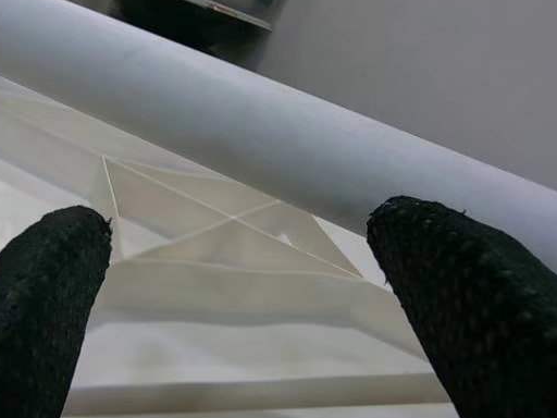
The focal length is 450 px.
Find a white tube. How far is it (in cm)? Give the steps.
Position in the image: (325, 159)
Edge pixels: (187, 157), (224, 64)
Span in pixels = √((224 − 187)² + (157 − 64)²) = 100 px
Physical span ≈ 2.6 cm
Depth = focal length × physical span / span in pixels = 450 × 2.6 / 100 = 11.7 cm
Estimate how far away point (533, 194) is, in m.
0.106
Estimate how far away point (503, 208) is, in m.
0.103
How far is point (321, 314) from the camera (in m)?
0.262
